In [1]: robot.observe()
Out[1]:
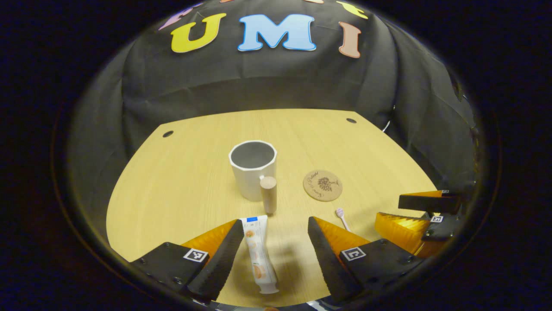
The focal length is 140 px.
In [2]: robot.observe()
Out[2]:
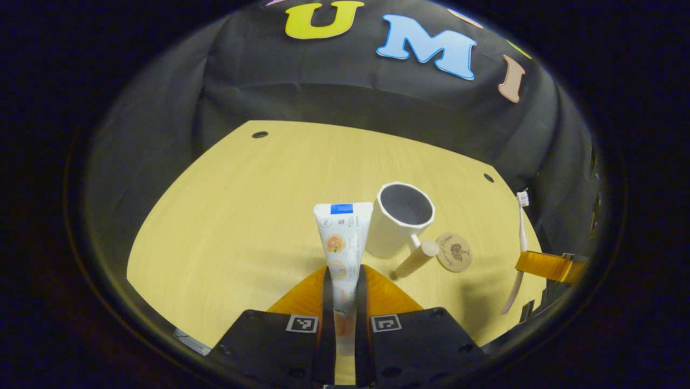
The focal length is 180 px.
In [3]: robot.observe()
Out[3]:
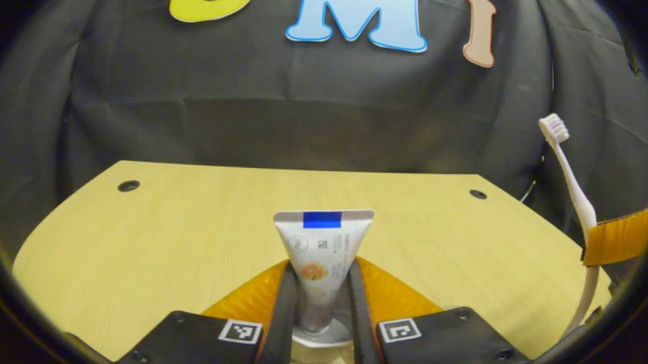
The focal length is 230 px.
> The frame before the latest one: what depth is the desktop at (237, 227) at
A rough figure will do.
Around 0.28 m.
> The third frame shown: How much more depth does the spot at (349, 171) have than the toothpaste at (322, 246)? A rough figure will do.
About 0.53 m further away.
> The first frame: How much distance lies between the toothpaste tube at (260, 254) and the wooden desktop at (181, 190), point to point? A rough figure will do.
0.24 m or so.
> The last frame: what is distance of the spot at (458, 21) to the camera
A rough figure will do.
The spot at (458, 21) sits about 0.45 m away.
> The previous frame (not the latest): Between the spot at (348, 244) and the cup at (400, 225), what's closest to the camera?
The closer one is the spot at (348, 244).
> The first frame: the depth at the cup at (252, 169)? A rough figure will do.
Estimated at 0.20 m.
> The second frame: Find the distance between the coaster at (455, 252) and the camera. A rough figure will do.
Depth: 0.29 m.
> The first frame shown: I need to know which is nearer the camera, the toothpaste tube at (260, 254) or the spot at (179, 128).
The toothpaste tube at (260, 254) is nearer the lens.
